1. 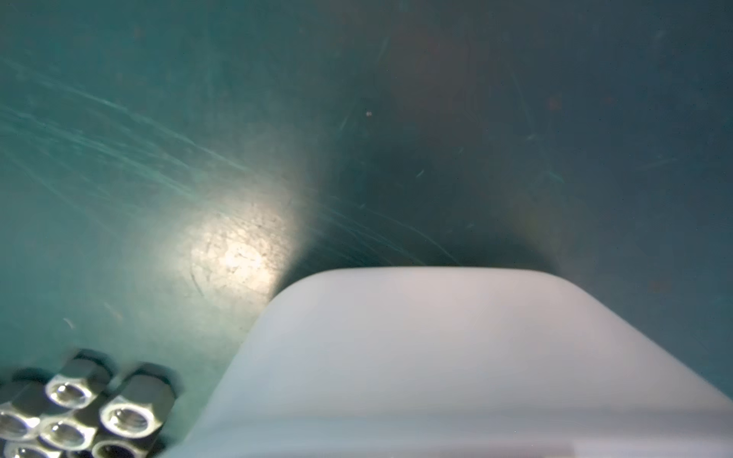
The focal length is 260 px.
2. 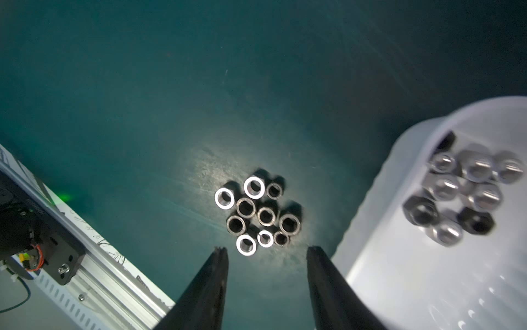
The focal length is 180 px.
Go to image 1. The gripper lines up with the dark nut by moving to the left.
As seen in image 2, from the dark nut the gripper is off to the left.
